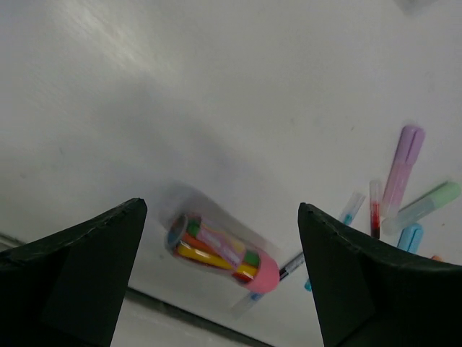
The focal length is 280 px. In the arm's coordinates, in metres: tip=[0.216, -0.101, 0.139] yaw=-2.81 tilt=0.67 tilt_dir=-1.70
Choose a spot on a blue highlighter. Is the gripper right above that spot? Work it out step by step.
Blue highlighter: pixel (413, 234)
Spot straight below the gripper: (178, 155)
Gap right in the image ≈ 0.316 m
Gap up in the image ≈ -0.130 m
Image right, in the arm's axes = (cos(yaw), sin(yaw)) = (cos(-2.81), sin(-2.81)) = (-0.946, -0.326)
Image up, in the arm's axes = (-sin(yaw), cos(yaw)) = (0.326, -0.946)
Move = gap right × image right + gap up × image up = 0.316 × (-0.946, -0.326) + (-0.130) × (0.326, -0.946) = (-0.341, 0.020) m
Goal = tip + move = (0.216, -0.101) + (-0.341, 0.020) = (-0.125, -0.081) m
Distance to move = √((-0.341)² + 0.020²) = 0.342 m
Lined up (within 0.02 m)? 0.342 ≥ 0.02, so no
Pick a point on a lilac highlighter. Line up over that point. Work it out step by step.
Lilac highlighter: pixel (413, 135)
Spot straight below the gripper: (178, 155)
Gap right in the image ≈ 0.273 m
Gap up in the image ≈ 0.011 m
Image right, in the arm's axes = (cos(yaw), sin(yaw)) = (cos(-2.81), sin(-2.81)) = (-0.946, -0.326)
Image up, in the arm's axes = (-sin(yaw), cos(yaw)) = (0.326, -0.946)
Move = gap right × image right + gap up × image up = 0.273 × (-0.946, -0.326) + 0.011 × (0.326, -0.946) = (-0.255, -0.099) m
Goal = tip + move = (0.216, -0.101) + (-0.255, -0.099) = (-0.039, -0.200) m
Distance to move = √((-0.255)² + (-0.099)²) = 0.274 m
Lined up before the move (within 0.02 m)? 0.274 ≥ 0.02, so no
